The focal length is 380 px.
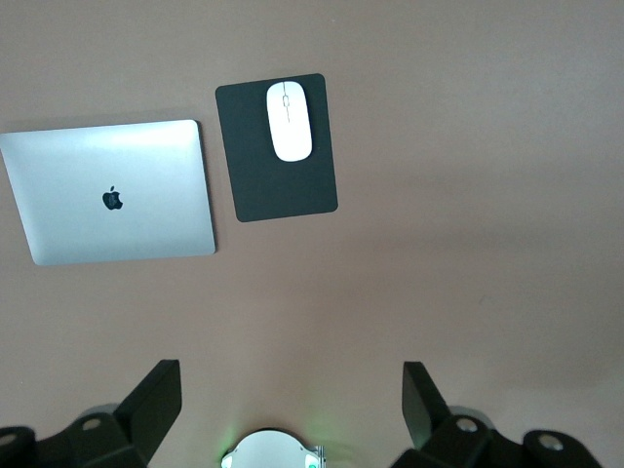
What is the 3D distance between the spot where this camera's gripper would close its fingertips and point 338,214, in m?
0.460

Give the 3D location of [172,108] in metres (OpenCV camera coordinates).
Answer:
(-0.214, -0.194, 0.564)

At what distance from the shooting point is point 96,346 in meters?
0.668

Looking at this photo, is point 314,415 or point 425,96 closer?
point 425,96

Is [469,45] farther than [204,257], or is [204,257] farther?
[204,257]

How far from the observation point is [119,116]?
0.565 meters

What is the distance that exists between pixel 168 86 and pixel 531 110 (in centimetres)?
54.9

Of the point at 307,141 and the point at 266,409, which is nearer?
the point at 307,141

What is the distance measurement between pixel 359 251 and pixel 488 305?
252 mm

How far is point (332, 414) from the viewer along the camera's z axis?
0.714 m

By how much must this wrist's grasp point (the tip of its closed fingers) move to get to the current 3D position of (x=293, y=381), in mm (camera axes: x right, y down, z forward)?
(-28, 202, 529)

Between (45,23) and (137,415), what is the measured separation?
638 mm

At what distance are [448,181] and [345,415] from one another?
0.469 meters

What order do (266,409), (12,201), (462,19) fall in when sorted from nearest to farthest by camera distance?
(462,19)
(12,201)
(266,409)

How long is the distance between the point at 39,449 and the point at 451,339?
2.194ft

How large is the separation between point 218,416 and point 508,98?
29.13 inches

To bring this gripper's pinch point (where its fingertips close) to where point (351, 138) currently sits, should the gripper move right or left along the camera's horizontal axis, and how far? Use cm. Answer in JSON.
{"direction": "right", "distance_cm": 6.6}

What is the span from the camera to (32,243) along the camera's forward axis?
24.13 inches

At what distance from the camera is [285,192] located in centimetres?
59.9

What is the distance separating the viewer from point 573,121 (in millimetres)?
576

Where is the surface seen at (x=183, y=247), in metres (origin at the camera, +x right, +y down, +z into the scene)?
(-0.214, 0.015, 0.616)

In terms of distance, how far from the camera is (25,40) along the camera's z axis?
0.536 meters

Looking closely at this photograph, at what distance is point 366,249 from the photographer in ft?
2.056

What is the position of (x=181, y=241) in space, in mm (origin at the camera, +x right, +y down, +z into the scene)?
(-216, 5, 613)

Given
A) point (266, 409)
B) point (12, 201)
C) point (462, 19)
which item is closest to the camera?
point (462, 19)

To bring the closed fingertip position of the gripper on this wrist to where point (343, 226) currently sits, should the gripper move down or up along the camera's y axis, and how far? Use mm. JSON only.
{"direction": "up", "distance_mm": 81}

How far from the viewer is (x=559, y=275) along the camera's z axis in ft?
2.114
